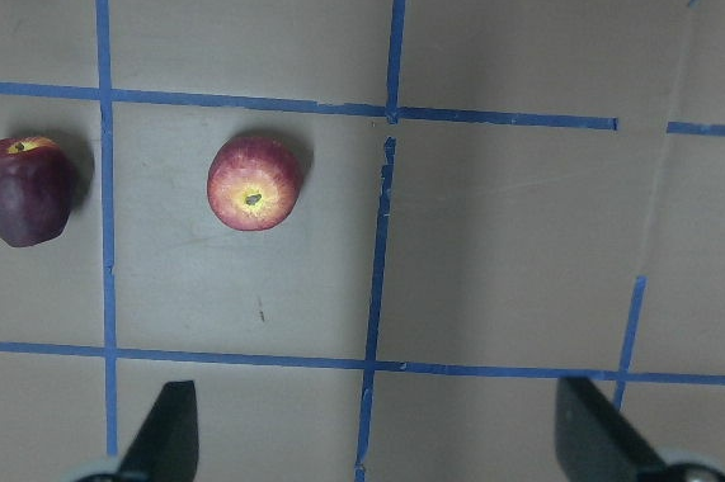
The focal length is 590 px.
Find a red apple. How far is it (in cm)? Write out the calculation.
Pixel: (20, 176)
Endpoints: (21, 138), (21, 246)
Span in pixels = 246 - 138 = 108 px
Real span ≈ 8.5 cm
Distance from the camera = focal length × real span / span in pixels = 590 × 8.5 / 108 = 46.4 cm
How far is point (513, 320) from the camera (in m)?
0.54
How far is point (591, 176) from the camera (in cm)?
51.3
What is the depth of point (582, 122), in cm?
50.2
